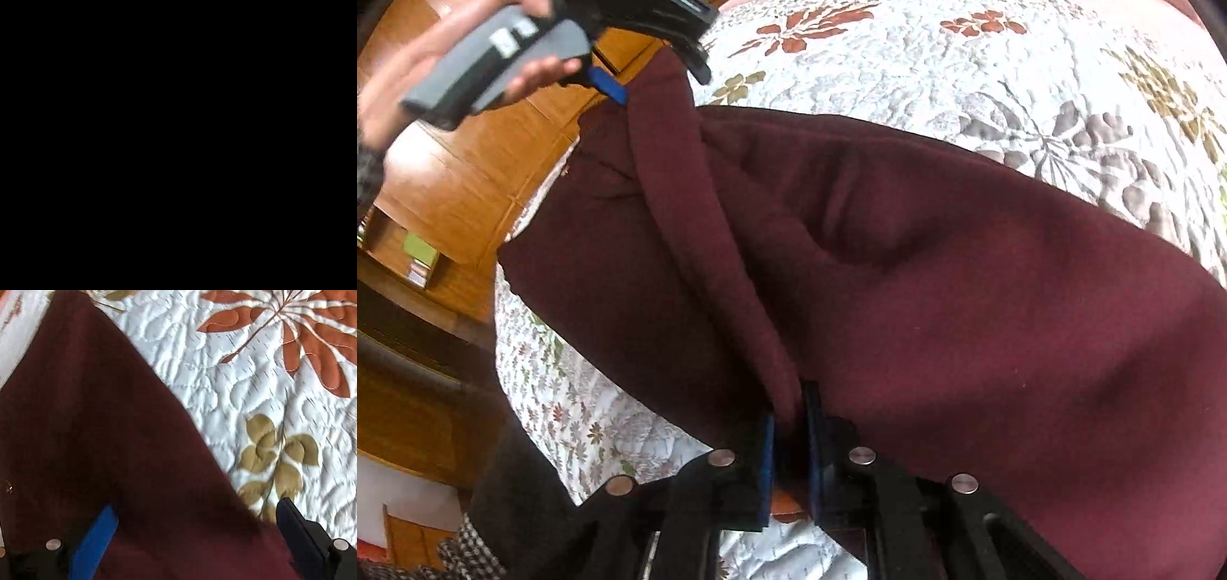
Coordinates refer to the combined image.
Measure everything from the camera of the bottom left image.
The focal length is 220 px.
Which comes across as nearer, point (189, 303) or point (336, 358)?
point (336, 358)

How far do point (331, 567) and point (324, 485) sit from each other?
80 mm

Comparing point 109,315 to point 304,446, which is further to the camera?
point 109,315

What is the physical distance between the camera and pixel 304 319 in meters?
0.121

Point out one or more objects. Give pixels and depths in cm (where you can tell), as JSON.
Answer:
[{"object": "quilted floral bedspread", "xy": [266, 388], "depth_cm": 12.9}, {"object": "pants", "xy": [97, 438]}]

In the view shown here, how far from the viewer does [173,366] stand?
14.4cm

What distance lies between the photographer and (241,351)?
5.23 inches

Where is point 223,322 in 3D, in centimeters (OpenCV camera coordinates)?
(3.0, -7.9, 13.6)

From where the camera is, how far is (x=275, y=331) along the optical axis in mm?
127

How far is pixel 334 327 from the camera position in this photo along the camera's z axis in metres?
0.115

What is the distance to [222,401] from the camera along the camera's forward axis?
0.136 meters

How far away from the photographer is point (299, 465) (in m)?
0.124

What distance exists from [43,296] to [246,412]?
0.270 metres

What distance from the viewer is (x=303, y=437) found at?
12.4 centimetres

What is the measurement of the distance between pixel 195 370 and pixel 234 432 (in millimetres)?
49

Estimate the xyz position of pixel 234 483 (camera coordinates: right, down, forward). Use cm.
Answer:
(3.6, 3.2, 13.6)

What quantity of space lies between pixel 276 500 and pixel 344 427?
0.229 feet
